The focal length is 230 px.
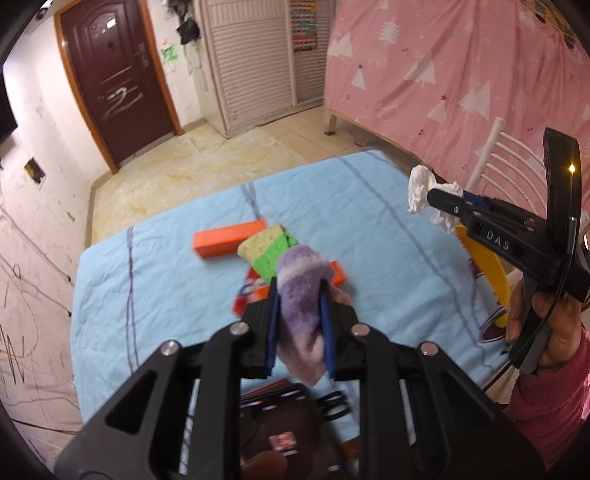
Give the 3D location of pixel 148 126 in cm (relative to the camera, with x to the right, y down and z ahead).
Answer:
(-154.4, -109.4, 176.7)

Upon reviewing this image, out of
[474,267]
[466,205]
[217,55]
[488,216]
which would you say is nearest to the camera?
[488,216]

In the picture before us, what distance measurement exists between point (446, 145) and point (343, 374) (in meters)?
1.383

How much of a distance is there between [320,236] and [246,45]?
1887mm

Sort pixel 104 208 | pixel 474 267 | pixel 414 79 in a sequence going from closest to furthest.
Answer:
pixel 474 267 → pixel 414 79 → pixel 104 208

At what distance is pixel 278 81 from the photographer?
1756mm

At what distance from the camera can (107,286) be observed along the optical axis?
234 millimetres

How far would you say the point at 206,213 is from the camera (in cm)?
30.5

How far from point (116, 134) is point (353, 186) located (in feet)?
8.037

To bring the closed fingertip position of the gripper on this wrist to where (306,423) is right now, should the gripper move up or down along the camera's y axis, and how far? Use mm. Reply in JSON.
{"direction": "down", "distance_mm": 123}

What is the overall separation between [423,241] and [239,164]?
62.33 inches

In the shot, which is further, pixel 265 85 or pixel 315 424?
pixel 265 85

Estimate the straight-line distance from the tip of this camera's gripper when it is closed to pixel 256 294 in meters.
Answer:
0.086

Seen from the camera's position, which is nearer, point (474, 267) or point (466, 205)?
point (466, 205)

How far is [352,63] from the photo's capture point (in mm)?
1192

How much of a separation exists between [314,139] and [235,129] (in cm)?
73.1

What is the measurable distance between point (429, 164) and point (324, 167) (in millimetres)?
1146

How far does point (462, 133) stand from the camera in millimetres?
918

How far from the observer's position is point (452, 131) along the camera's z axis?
0.961m

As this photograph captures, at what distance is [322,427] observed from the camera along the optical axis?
14.5 centimetres

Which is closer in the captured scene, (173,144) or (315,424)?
(315,424)

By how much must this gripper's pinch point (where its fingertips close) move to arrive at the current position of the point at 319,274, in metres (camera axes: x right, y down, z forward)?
(0.010, -0.016, -0.026)

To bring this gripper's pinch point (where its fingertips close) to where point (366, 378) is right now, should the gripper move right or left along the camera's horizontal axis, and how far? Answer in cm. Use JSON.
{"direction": "right", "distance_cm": 2.0}

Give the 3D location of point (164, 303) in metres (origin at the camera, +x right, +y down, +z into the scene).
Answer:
(-0.159, 0.083, 0.227)

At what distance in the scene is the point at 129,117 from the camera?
5.127ft

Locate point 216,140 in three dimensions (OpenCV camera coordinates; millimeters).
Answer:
(-758, -860, 1886)

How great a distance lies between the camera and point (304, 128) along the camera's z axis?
1907 millimetres
